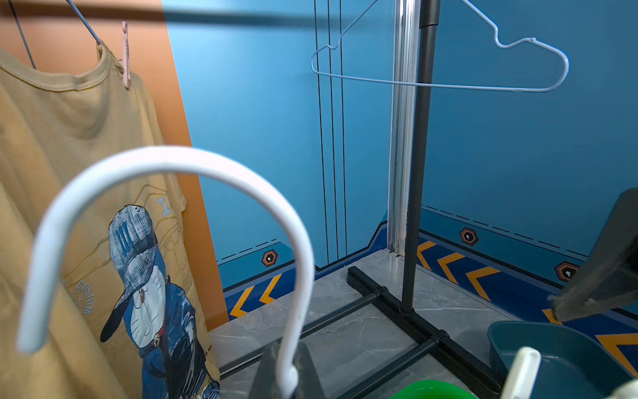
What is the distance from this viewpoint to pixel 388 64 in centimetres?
77.7

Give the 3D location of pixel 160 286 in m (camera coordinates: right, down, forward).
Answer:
(-0.216, 0.111, 0.336)

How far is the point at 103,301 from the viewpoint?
0.667 feet

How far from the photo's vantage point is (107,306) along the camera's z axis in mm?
208

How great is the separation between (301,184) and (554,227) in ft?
1.788

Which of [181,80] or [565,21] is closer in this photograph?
[181,80]

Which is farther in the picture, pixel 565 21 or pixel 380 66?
pixel 380 66

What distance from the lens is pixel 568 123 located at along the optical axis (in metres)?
0.560

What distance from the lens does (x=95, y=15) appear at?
385 millimetres

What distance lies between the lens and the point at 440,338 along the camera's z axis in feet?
1.782

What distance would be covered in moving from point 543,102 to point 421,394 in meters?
0.556

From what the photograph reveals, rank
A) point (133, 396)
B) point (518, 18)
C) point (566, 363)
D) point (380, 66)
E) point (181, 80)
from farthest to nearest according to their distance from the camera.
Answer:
point (380, 66) > point (518, 18) > point (566, 363) > point (181, 80) > point (133, 396)

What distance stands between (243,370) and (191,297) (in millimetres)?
194

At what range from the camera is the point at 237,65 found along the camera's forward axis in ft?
1.750

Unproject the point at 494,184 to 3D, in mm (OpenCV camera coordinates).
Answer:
(407, -32, 685)

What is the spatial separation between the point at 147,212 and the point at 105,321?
0.169m

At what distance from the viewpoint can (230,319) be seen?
2.167ft

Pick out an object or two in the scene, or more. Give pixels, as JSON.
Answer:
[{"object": "white hanger", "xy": [171, 158]}]
